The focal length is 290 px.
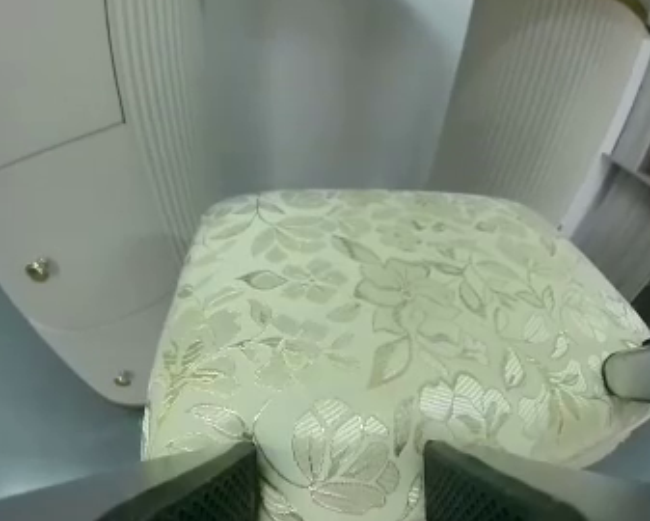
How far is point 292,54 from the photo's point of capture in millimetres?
612

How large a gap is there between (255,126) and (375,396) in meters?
0.741

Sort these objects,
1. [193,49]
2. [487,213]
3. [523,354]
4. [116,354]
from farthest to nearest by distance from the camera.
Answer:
[116,354] → [193,49] → [487,213] → [523,354]

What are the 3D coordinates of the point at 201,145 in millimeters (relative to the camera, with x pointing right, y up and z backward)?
(-155, 148, -353)

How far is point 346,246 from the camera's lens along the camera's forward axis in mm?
134

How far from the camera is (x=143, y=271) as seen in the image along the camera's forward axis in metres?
0.327

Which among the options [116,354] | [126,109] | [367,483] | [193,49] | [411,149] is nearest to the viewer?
[367,483]

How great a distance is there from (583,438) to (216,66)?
816 mm

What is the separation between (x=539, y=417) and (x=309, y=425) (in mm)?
92

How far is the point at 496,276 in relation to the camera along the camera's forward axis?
0.426 ft

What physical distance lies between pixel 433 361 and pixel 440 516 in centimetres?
5.5

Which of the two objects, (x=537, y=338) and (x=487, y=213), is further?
(x=487, y=213)

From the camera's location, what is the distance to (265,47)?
23.36 inches

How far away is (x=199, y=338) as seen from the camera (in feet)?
0.351

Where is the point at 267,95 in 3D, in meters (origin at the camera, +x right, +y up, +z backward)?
(-0.139, 0.395, -0.661)

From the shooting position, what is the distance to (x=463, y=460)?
0.066 meters

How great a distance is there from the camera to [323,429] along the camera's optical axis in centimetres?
8.7

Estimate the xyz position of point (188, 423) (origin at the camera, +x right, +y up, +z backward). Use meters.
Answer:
(-0.049, -0.055, -0.087)

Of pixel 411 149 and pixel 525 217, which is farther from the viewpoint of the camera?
pixel 411 149

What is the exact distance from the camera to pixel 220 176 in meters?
0.763

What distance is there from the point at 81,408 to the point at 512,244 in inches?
28.80

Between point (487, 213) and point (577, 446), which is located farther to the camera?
point (487, 213)

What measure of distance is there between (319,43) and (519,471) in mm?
782
